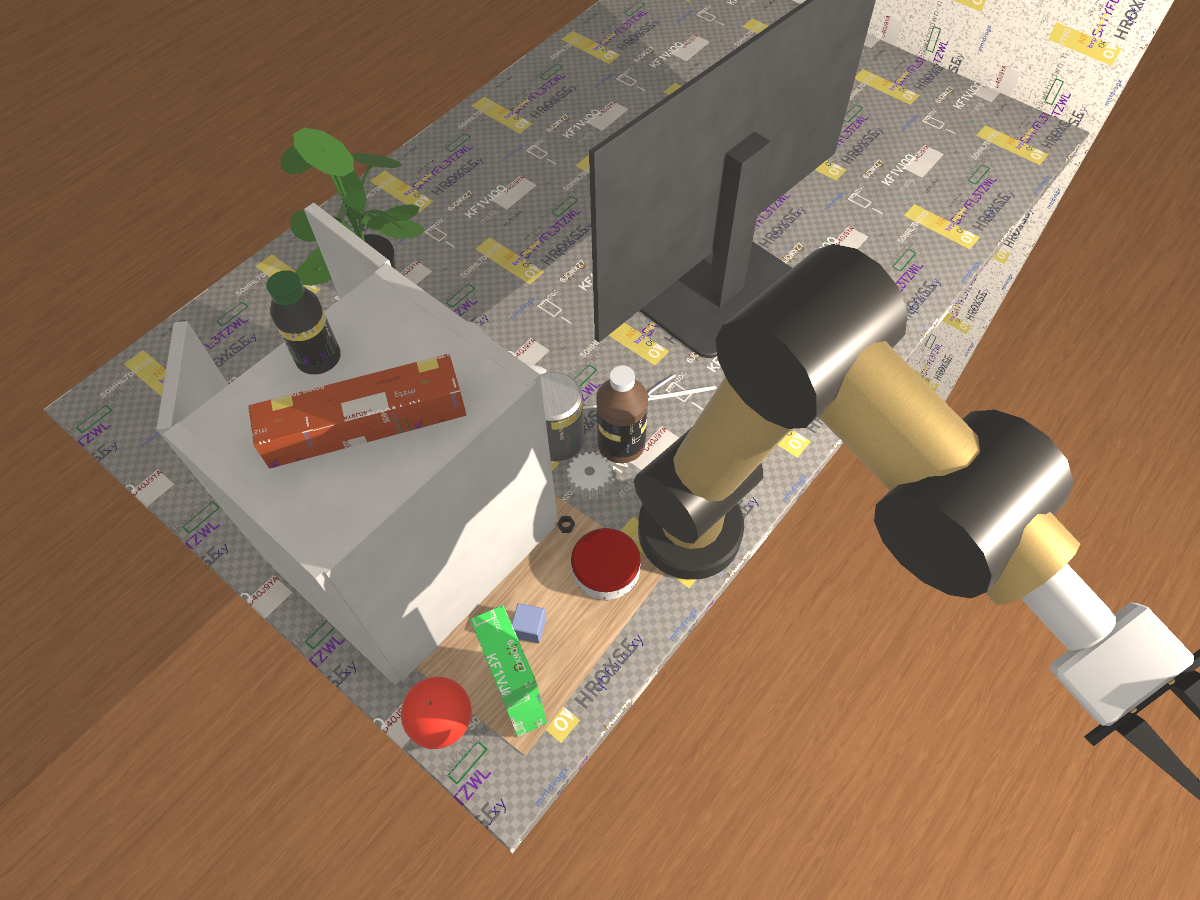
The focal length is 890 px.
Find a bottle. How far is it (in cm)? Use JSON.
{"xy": [302, 324], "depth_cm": 81.4}
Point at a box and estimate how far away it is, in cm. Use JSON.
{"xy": [356, 411], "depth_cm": 80.3}
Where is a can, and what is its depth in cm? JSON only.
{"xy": [605, 563], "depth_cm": 108.0}
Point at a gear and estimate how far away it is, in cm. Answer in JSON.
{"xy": [596, 474], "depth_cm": 115.9}
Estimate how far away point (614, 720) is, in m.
1.021
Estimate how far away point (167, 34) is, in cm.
308.4
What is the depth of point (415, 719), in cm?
95.6
